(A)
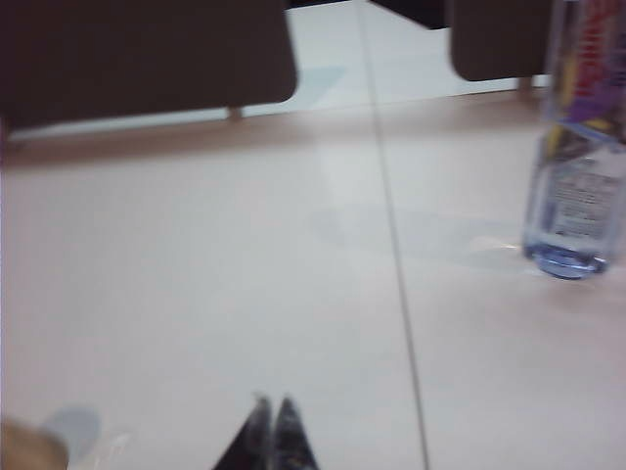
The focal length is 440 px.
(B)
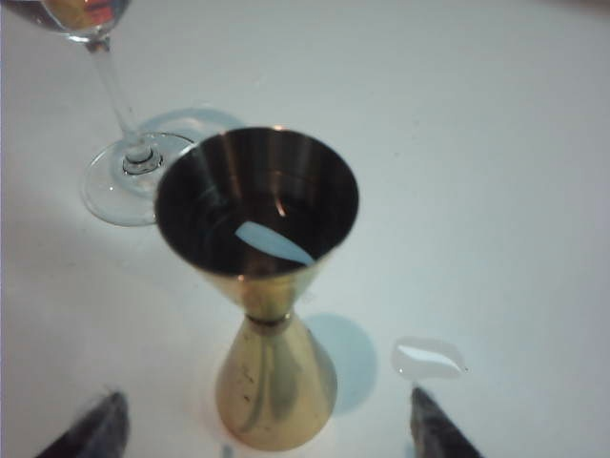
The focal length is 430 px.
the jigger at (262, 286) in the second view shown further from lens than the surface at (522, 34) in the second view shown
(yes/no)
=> No.
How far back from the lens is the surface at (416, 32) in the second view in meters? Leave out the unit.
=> 0.366
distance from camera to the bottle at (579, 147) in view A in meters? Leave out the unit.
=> 0.275
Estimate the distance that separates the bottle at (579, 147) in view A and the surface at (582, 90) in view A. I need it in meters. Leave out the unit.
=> 0.038
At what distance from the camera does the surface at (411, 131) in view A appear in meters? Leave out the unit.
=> 0.549
